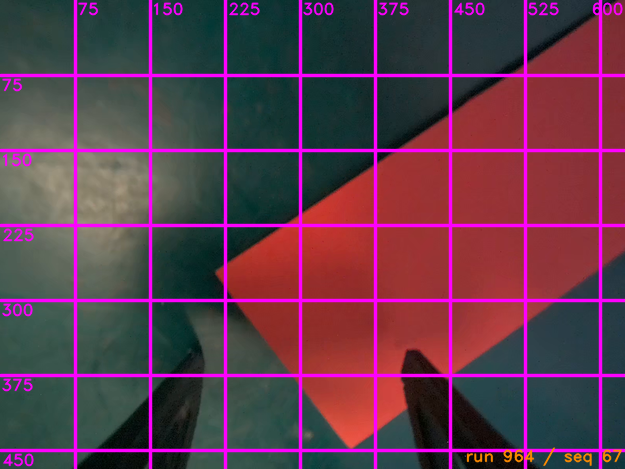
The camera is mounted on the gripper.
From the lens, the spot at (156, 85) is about 6.0 cm away.
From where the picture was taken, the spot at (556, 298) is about 13.5 cm away.
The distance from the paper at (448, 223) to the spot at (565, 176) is 5.1 cm.
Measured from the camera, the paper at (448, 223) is 10.0 cm away.
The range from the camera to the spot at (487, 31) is 7.8 cm.
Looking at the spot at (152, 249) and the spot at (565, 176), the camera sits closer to the spot at (152, 249).
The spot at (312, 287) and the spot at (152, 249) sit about 5.2 cm from each other.
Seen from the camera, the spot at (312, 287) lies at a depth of 9.4 cm.
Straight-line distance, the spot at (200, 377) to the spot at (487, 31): 14.0 cm.
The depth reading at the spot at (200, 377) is 9.4 cm.
